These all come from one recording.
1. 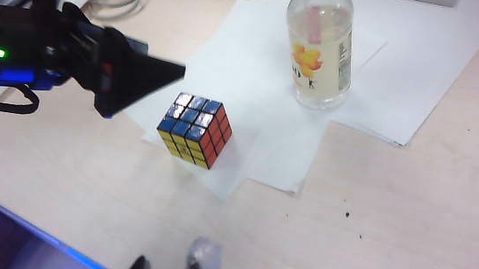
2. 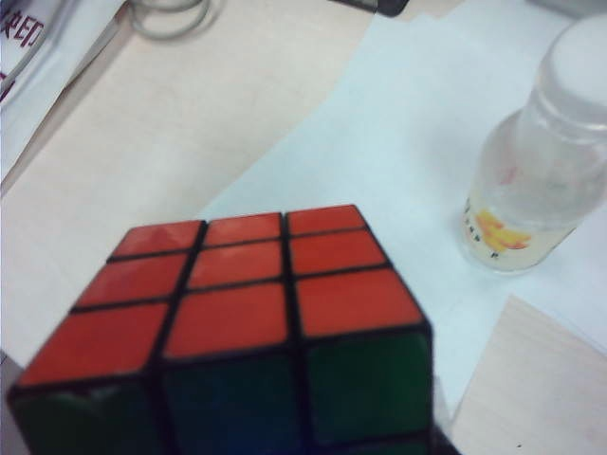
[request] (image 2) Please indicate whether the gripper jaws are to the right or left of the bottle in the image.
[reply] left
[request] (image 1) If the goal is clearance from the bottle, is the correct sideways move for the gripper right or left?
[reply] left
